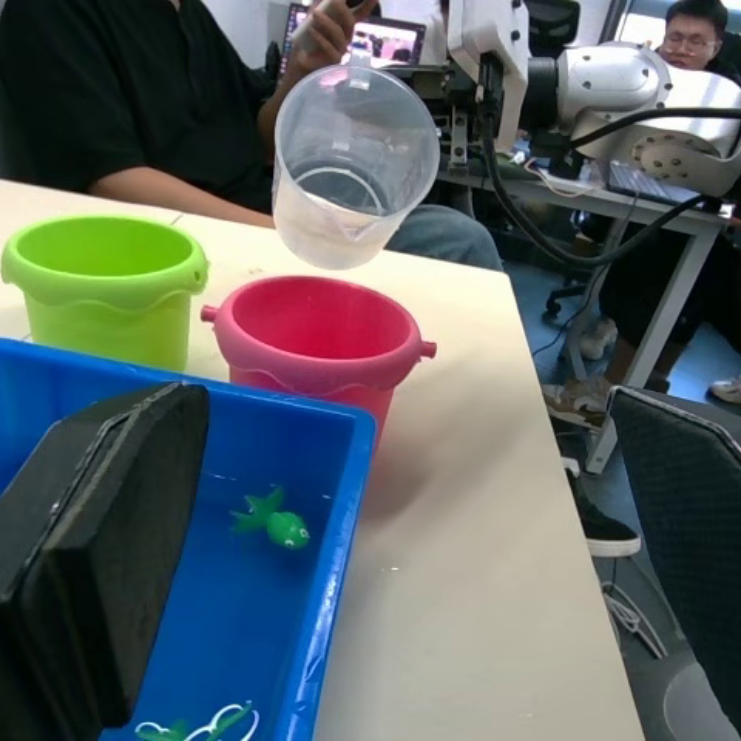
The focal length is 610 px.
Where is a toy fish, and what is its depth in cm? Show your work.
Location: (286, 528)
Opposite edges: (248, 495), (282, 545)
Span in the image = √((282 − 248)² + (545 − 495)²) = 60 px
Real span ≈ 3.1 cm
Depth = focal length × real span ÷ span in the image = 610 × 3.1 ÷ 60 = 31.5 cm
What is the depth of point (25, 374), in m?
0.303
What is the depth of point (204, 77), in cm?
100.0
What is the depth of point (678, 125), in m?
0.351
